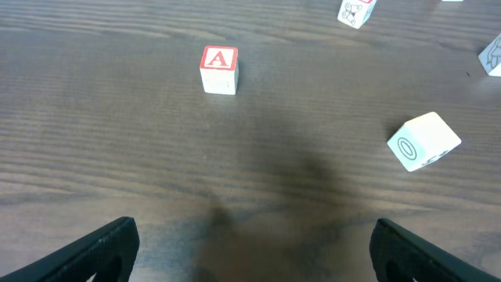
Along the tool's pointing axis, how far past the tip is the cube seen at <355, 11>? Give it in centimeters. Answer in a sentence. The axial distance from the jaws to the cube seen at <355, 11> is 24.5 cm.
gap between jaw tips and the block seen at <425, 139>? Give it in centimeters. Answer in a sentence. Distance from the claw tips to the block seen at <425, 139> is estimated at 15.7 cm.
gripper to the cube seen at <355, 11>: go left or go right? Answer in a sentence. To reach the cube seen at <355, 11>, the hand has to go right.
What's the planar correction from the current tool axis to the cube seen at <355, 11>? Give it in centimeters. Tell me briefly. Go 11.5 cm to the right and 7.9 cm up.
